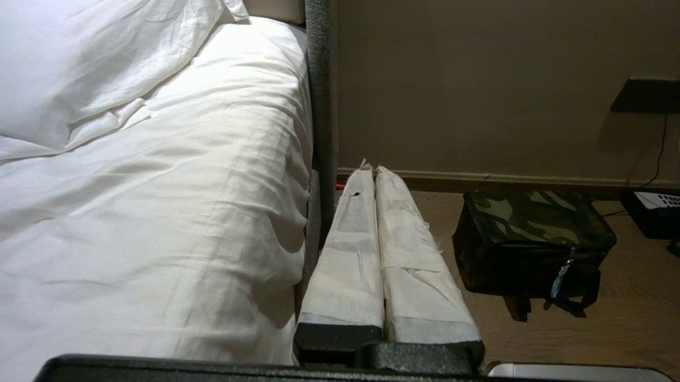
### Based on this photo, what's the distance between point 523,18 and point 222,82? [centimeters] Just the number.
70.2

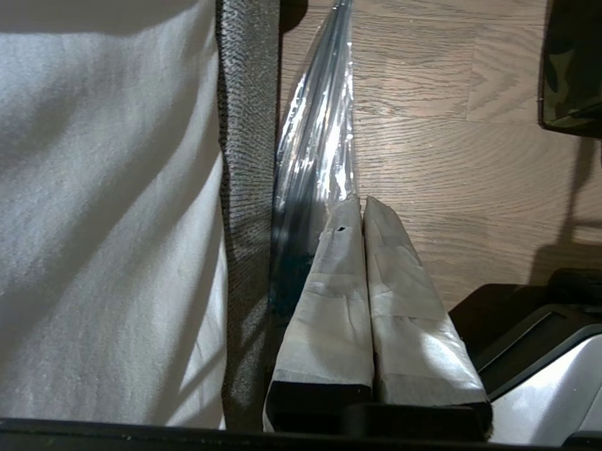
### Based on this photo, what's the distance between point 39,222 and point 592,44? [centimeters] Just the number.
57.4

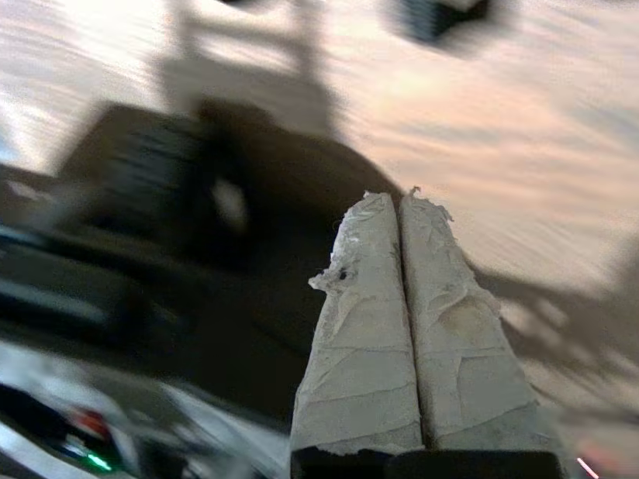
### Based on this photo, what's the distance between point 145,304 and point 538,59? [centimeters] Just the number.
31.0

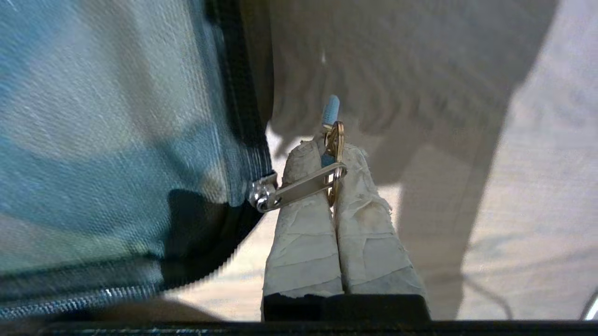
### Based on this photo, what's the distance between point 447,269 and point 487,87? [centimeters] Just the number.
23.1

